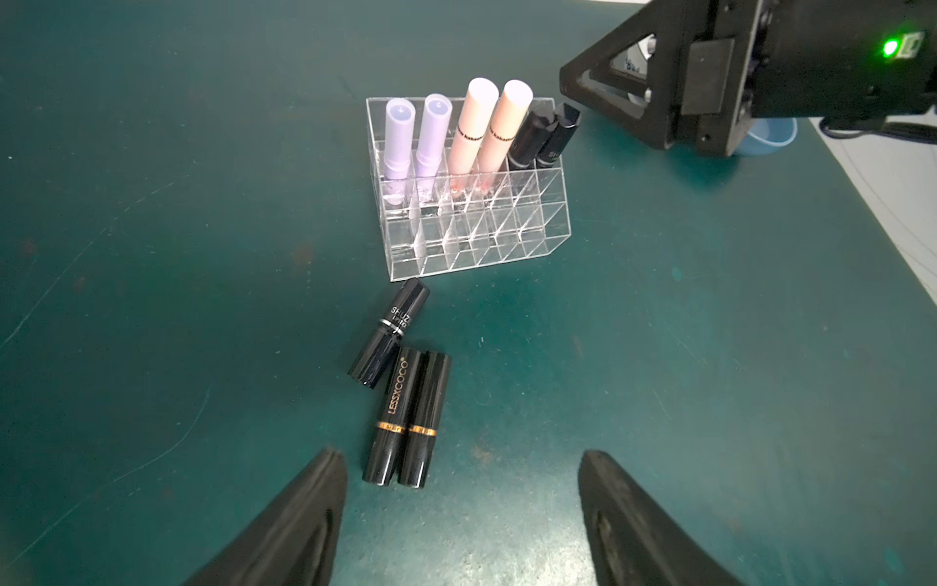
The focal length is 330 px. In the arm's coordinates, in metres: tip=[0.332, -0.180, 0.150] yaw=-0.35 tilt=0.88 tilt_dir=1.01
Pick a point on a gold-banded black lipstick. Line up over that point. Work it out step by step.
Gold-banded black lipstick: pixel (394, 406)
Spot straight below the gripper: (417, 446)
Error right in the image ≈ -0.016 m
Error up in the image ≈ 0.022 m
Image right, in the arm's axes = (cos(yaw), sin(yaw)) = (cos(-0.35), sin(-0.35)) = (0.939, -0.343)
Image up, in the arm's axes = (-sin(yaw), cos(yaw)) = (0.343, 0.939)
Move = error right × image right + error up × image up = -0.016 × (0.939, -0.343) + 0.022 × (0.343, 0.939) = (-0.007, 0.026) m
New position = tip + move = (0.332, -0.180) + (-0.007, 0.026) = (0.325, -0.154) m
Length of the move = √((-0.007)² + 0.026²) = 0.027 m
Already lined up (within 0.02 m)? 0.027 ≥ 0.02, so no
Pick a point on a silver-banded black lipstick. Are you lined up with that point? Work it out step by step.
Silver-banded black lipstick: pixel (389, 330)
Spot straight below the gripper: (417, 446)
Error right in the image ≈ -0.022 m
Error up in the image ≈ 0.067 m
Image right, in the arm's axes = (cos(yaw), sin(yaw)) = (cos(-0.35), sin(-0.35)) = (0.939, -0.343)
Image up, in the arm's axes = (-sin(yaw), cos(yaw)) = (0.343, 0.939)
Move = error right × image right + error up × image up = -0.022 × (0.939, -0.343) + 0.067 × (0.343, 0.939) = (0.002, 0.070) m
New position = tip + move = (0.332, -0.180) + (0.002, 0.070) = (0.334, -0.110) m
Length of the move = √(0.002² + 0.070²) = 0.070 m
Lined up (within 0.02 m)? 0.070 ≥ 0.02, so no
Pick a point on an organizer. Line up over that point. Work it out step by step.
Organizer: pixel (481, 260)
Spot straight below the gripper: (417, 446)
Error right in the image ≈ 0.048 m
Error up in the image ≈ 0.130 m
Image right, in the arm's axes = (cos(yaw), sin(yaw)) = (cos(-0.35), sin(-0.35)) = (0.939, -0.343)
Image up, in the arm's axes = (-sin(yaw), cos(yaw)) = (0.343, 0.939)
Move = error right × image right + error up × image up = 0.048 × (0.939, -0.343) + 0.130 × (0.343, 0.939) = (0.090, 0.106) m
New position = tip + move = (0.332, -0.180) + (0.090, 0.106) = (0.422, -0.074) m
Length of the move = √(0.090² + 0.106²) = 0.139 m
Already lined up (within 0.02 m)? 0.139 ≥ 0.02, so no
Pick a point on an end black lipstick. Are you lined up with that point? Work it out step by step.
End black lipstick: pixel (557, 145)
Spot straight below the gripper: (417, 446)
Error right in the image ≈ 0.072 m
Error up in the image ≈ 0.165 m
Image right, in the arm's axes = (cos(yaw), sin(yaw)) = (cos(-0.35), sin(-0.35)) = (0.939, -0.343)
Image up, in the arm's axes = (-sin(yaw), cos(yaw)) = (0.343, 0.939)
Move = error right × image right + error up × image up = 0.072 × (0.939, -0.343) + 0.165 × (0.343, 0.939) = (0.124, 0.130) m
New position = tip + move = (0.332, -0.180) + (0.124, 0.130) = (0.456, -0.050) m
Length of the move = √(0.124² + 0.130²) = 0.180 m
Lined up (within 0.02 m)? 0.180 ≥ 0.02, so no
